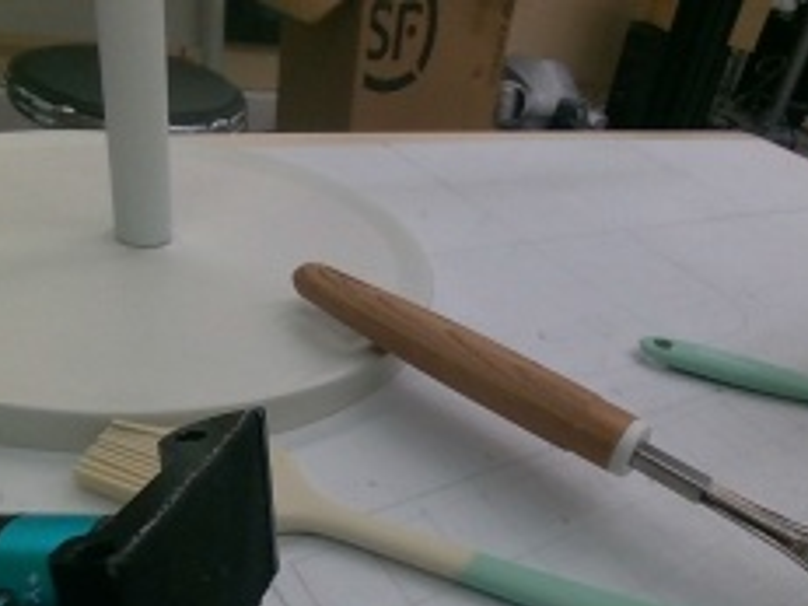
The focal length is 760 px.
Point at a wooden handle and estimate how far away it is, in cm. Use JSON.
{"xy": [477, 366], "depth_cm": 21.5}
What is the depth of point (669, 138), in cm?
58.9
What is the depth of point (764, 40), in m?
3.257
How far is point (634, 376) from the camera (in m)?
0.289
